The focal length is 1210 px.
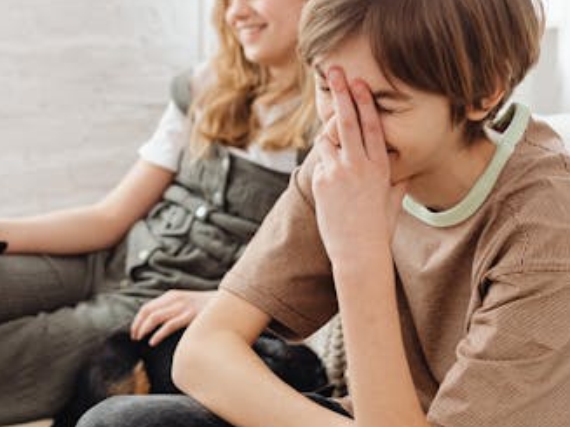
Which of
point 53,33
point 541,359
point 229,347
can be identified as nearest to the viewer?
point 541,359

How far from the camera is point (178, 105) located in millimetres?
2155

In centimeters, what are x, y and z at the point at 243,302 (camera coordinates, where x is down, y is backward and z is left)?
(10, -132, 5)

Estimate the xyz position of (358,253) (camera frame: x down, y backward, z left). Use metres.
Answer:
(0.04, -1.12, -0.07)

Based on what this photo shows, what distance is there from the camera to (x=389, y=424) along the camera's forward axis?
1.04 meters

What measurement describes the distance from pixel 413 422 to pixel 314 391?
1.95 ft

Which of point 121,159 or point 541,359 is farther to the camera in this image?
point 121,159

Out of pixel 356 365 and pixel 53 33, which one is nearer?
pixel 356 365

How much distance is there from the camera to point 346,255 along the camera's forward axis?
1124 millimetres

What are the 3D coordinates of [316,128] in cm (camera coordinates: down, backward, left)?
(-13, -190, -5)

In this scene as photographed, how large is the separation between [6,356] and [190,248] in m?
0.35

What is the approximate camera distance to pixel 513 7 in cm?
112

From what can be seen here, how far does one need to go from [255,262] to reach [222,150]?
0.71 metres

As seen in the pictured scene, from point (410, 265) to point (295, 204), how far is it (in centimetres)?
14

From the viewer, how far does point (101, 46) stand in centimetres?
256

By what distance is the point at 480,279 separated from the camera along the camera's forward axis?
1.13 meters

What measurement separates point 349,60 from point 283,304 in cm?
32

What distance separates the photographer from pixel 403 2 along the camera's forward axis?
1087 mm

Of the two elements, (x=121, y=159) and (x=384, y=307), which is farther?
(x=121, y=159)

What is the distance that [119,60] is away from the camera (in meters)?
2.59

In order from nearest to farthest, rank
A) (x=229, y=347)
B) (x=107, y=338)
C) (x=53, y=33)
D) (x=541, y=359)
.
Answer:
(x=541, y=359)
(x=229, y=347)
(x=107, y=338)
(x=53, y=33)

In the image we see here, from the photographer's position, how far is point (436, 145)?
1.16 meters

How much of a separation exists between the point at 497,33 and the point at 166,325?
2.52ft
